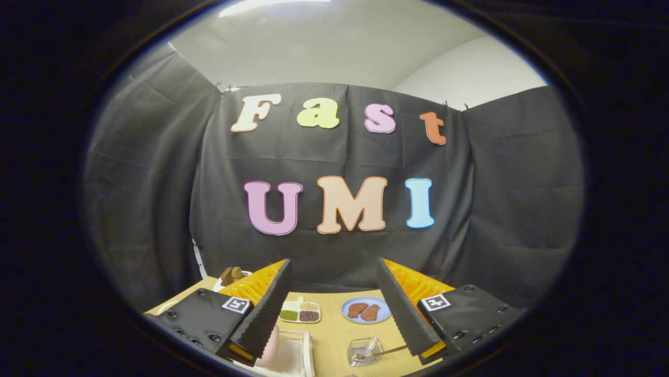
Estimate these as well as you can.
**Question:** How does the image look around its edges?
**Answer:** The edges are black, with the scene showing only inside a rounded fisheye view.

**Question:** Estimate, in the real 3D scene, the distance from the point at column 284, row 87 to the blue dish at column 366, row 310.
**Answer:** 149.5 centimetres

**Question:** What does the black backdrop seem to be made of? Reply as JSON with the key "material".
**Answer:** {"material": "fabric"}

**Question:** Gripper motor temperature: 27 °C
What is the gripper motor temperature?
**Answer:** The gripper motor temperature is 27 °C.

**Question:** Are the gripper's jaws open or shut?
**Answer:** Open

